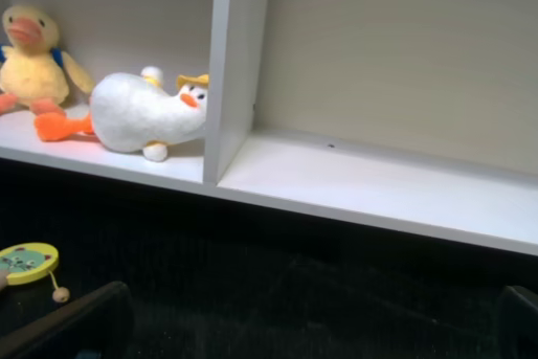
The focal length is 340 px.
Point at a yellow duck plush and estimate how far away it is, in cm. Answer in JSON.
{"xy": [25, 59], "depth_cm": 37.5}
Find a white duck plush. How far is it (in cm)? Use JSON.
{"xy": [156, 113], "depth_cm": 31.4}
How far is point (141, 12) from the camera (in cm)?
40.7
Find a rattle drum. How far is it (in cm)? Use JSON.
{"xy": [15, 267], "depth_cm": 28.8}
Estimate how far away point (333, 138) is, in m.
0.49
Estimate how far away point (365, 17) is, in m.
0.42
